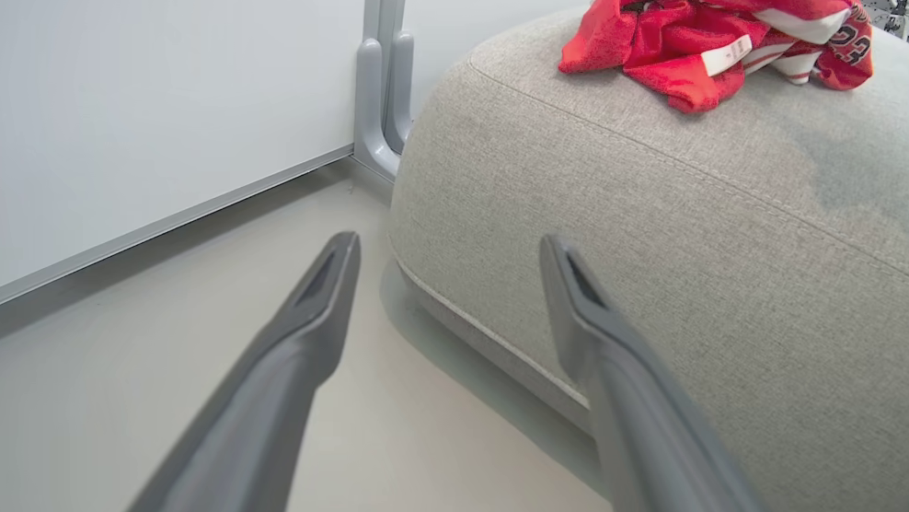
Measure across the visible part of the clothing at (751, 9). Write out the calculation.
Actual span ≈ 19.3 cm
Endpoints: (589, 9), (863, 9)
Span in pixels = 863 − 589 = 274 px
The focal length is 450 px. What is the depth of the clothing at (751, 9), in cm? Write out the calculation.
Depth = focal length × actual span ÷ span in pixels = 450 × 19.3 ÷ 274 = 31.7 cm
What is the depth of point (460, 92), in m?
0.373
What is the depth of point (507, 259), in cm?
36.8
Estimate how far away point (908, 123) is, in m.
0.331
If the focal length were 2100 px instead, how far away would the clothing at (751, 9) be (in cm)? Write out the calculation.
Depth = focal length × actual span ÷ span in pixels = 2100 × 19.3 ÷ 274 = 147.9 cm
